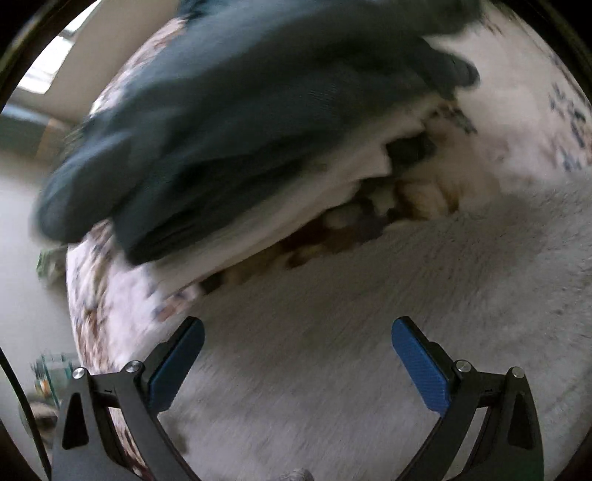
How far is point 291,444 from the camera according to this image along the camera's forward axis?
0.188 meters

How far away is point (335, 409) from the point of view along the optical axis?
182 millimetres

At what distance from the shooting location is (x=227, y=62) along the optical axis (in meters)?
0.082

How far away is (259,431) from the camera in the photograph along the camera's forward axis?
204 millimetres

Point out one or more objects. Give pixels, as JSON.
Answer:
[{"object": "grey fleece pants", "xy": [246, 117]}]
